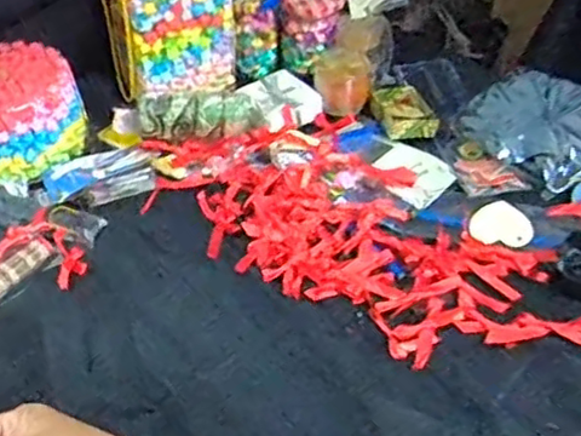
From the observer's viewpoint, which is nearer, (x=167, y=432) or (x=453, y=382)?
(x=167, y=432)

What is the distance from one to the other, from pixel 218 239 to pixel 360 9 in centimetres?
30.2

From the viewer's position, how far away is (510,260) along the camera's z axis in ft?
2.033

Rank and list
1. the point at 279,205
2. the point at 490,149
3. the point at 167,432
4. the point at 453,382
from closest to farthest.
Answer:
the point at 167,432 < the point at 453,382 < the point at 279,205 < the point at 490,149

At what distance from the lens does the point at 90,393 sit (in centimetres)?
50.4

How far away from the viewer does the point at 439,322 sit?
1.859ft

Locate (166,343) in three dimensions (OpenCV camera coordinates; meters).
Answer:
(-0.093, 0.094, 0.541)

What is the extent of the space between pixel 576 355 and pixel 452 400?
0.102 meters

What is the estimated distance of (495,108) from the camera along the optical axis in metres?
0.743

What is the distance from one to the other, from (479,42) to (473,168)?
1407 millimetres

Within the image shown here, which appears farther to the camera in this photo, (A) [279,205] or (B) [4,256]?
(A) [279,205]

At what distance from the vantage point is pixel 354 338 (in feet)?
1.840

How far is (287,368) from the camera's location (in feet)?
1.728

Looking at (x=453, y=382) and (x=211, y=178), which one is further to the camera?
(x=211, y=178)

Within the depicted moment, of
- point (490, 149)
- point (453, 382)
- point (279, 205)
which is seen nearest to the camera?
point (453, 382)

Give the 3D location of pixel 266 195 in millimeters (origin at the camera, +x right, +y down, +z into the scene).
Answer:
(-22, -19, 653)

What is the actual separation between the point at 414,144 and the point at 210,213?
0.710 ft

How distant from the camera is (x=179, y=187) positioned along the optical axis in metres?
0.676

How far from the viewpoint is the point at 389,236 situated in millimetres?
631

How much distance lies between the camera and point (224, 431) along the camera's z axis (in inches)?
19.26

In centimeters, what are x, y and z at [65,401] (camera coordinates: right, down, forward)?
(-15.8, 12.9, 49.9)

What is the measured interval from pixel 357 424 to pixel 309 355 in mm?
64

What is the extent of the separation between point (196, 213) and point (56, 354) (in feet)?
0.618
